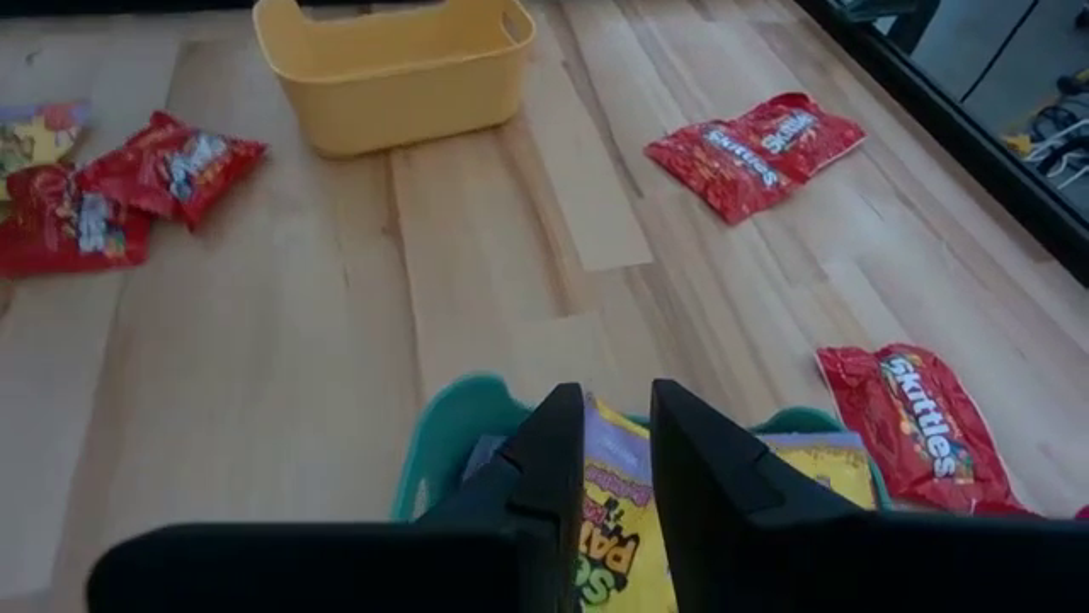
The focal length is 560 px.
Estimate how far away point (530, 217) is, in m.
0.321
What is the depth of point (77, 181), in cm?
28.0
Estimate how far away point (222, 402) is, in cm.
24.0
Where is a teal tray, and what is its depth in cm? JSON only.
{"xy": [470, 411], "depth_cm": 19.6}
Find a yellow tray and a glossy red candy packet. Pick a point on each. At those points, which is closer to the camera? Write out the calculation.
Yellow tray: at (399, 77), depth ~ 29.9 cm
Glossy red candy packet: at (906, 406), depth ~ 25.3 cm
Depths: 25.3 < 29.9
Answer: glossy red candy packet
